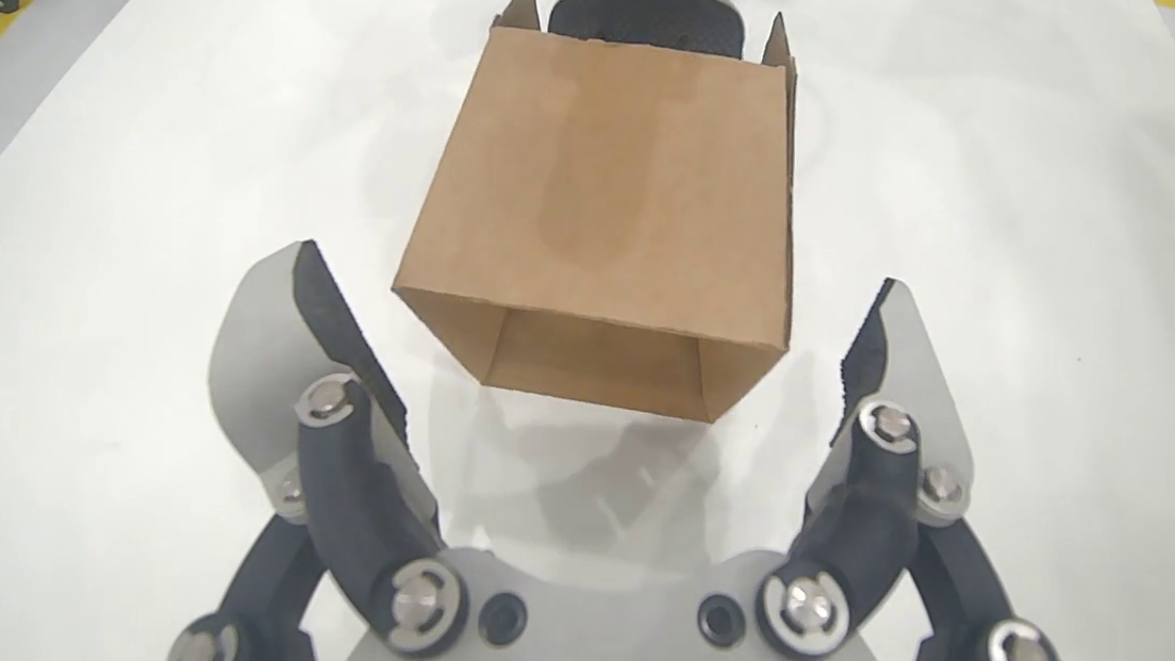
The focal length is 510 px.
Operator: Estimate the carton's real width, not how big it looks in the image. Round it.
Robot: roughly 8 cm
